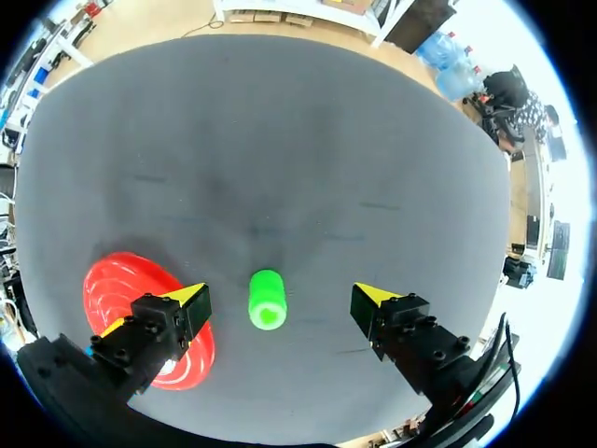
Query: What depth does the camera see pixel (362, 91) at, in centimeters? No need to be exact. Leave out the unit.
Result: 16
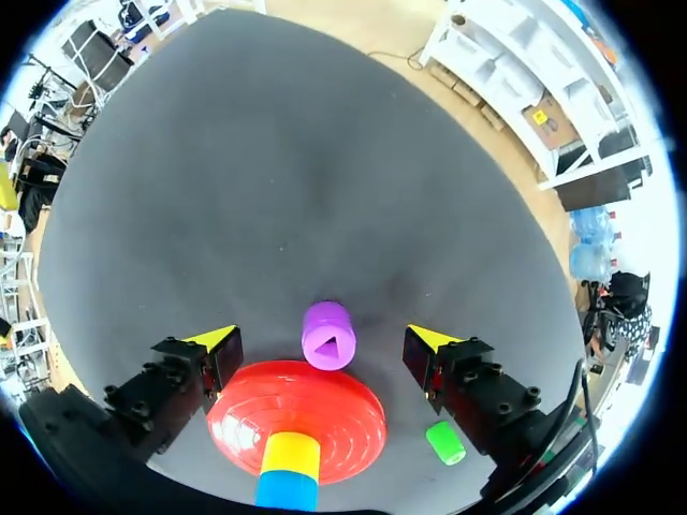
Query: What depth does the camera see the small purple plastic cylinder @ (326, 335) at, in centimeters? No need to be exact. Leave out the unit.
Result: 12
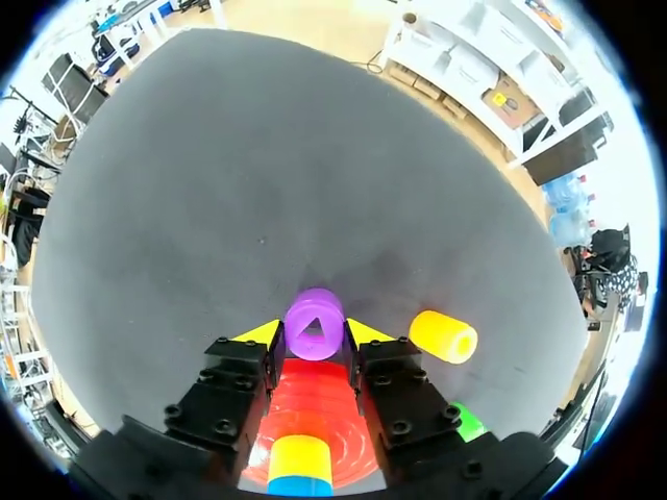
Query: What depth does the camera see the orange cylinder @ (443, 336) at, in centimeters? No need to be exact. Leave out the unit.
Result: 12
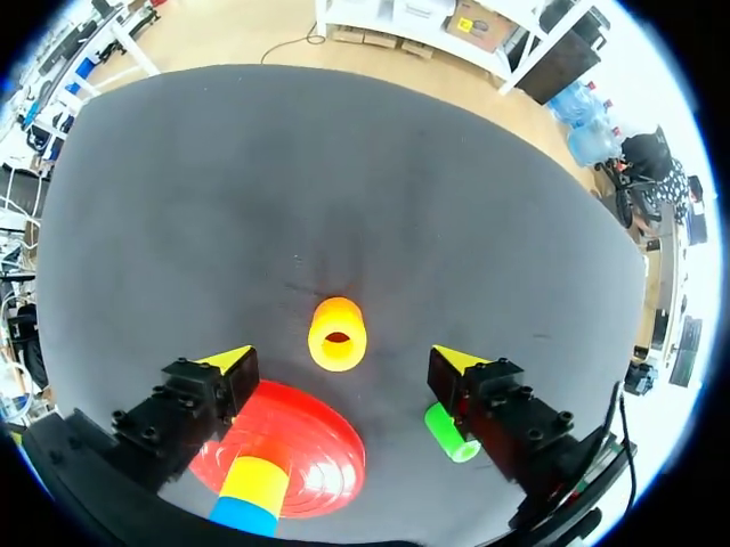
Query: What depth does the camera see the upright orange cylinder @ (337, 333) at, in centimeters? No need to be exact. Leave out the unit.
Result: 12
